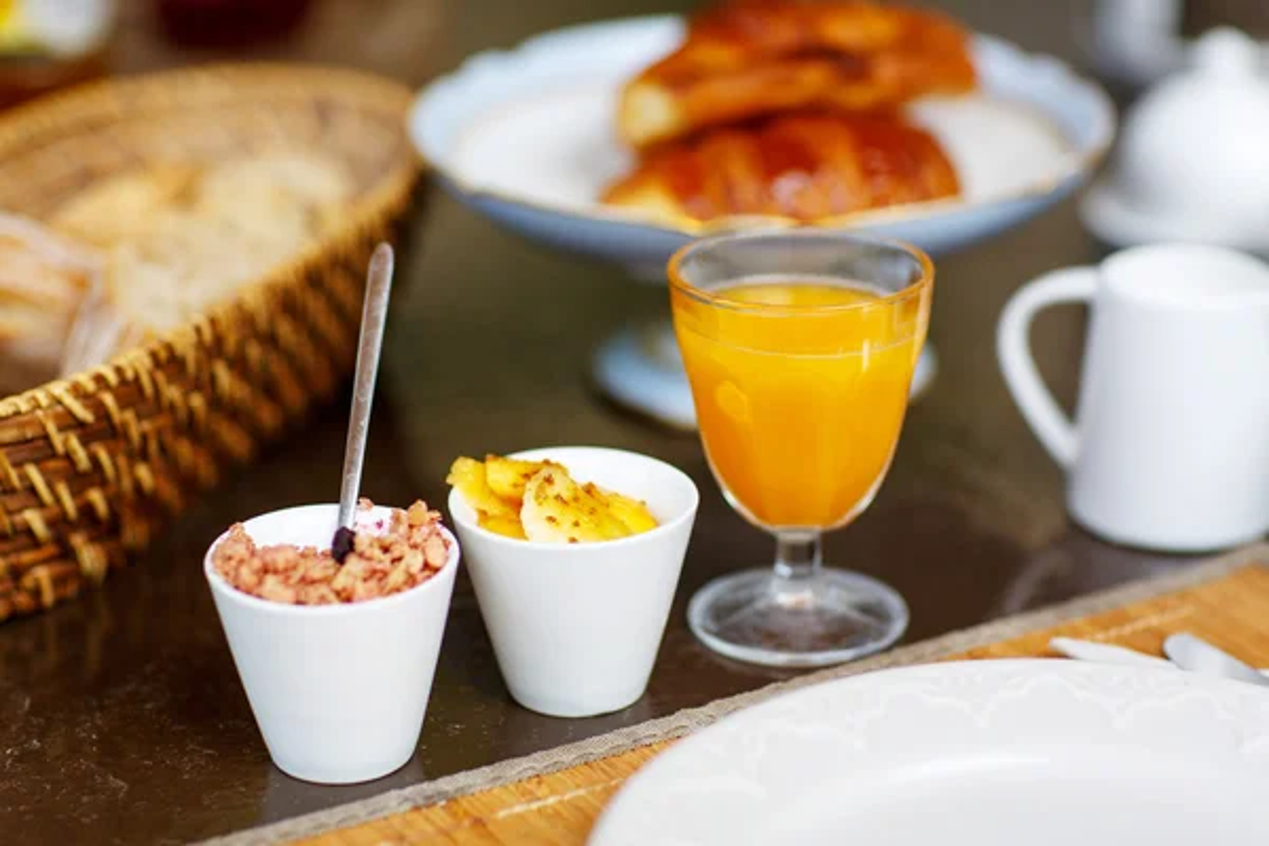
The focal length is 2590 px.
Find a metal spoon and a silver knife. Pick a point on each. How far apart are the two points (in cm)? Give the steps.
Metal spoon: at (364, 396), depth: about 72.8 cm
Silver knife: at (1105, 652), depth: about 74.9 cm
Gap in the image plane: about 22.5 cm
Depth gap = 74.9 - 72.8 = 2.1 cm
Distance = sqrt(gap in the image plane^2 + depth gap^2) = sqrt(22.5^2 + 2.1^2) = 22.6 cm
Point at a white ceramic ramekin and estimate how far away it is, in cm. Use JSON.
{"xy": [335, 660], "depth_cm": 68.5}
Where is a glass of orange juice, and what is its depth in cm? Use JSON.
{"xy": [798, 424], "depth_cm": 75.3}
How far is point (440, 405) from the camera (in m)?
0.961
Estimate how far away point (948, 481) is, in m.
0.898
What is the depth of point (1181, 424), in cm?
82.2
